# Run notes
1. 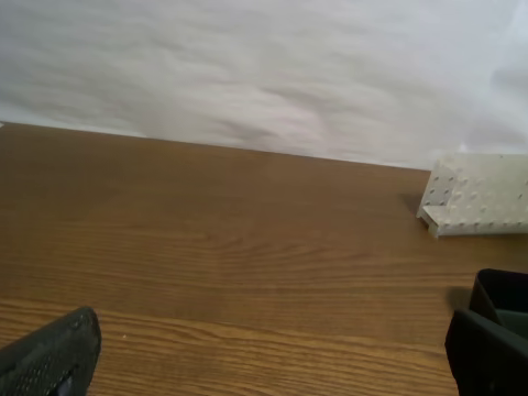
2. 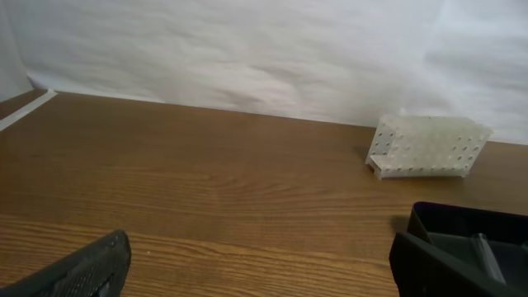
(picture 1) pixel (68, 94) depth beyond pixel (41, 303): 31.3 cm
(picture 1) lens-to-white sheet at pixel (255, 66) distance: 57.2 cm
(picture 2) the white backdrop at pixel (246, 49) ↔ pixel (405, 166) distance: 38.4 cm
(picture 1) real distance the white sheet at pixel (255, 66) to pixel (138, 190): 26.9 cm
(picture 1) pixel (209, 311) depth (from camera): 32.2 cm
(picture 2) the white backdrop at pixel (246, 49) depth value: 57.1 cm
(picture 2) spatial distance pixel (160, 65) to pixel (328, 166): 42.8 cm
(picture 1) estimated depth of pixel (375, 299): 35.0 cm
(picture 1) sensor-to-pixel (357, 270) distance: 38.7 cm
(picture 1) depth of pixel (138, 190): 49.0 cm
